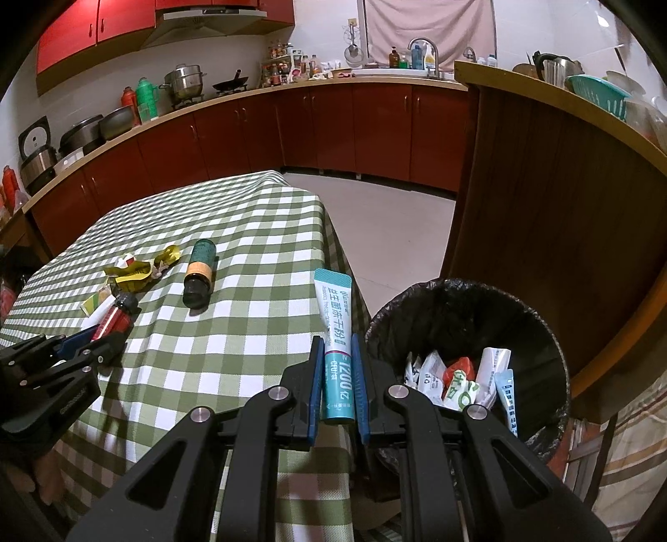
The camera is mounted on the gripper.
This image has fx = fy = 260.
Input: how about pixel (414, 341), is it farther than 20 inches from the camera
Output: no
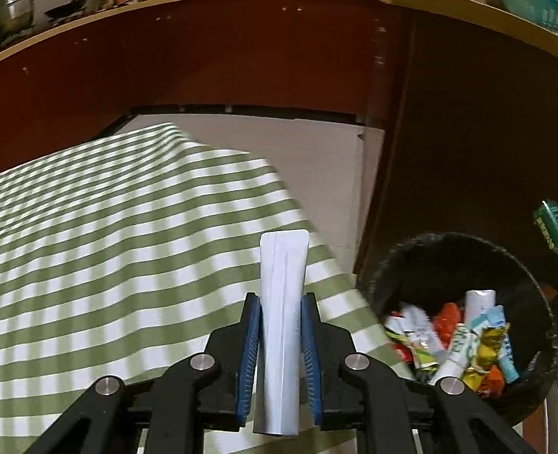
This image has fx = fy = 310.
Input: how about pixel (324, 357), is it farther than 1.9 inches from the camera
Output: yes
